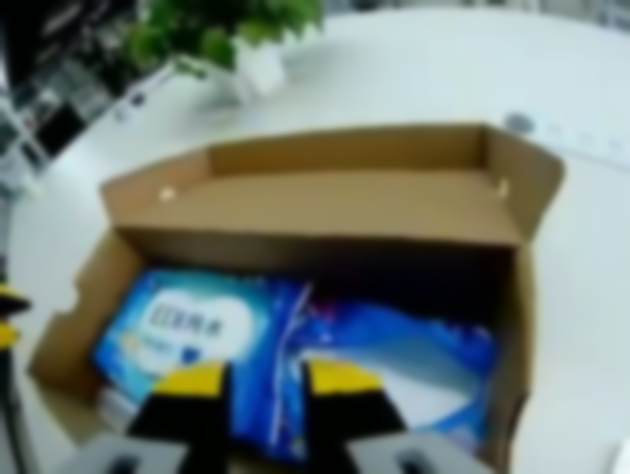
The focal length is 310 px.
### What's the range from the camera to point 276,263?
About 182 millimeters.

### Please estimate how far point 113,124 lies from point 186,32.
About 752 millimeters.

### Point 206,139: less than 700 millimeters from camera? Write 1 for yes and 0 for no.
1

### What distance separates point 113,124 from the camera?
About 911 millimeters.

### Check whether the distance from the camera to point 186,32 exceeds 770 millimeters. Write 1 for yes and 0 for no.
0

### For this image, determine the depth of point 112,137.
About 783 millimeters.

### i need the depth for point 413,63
About 439 millimeters.

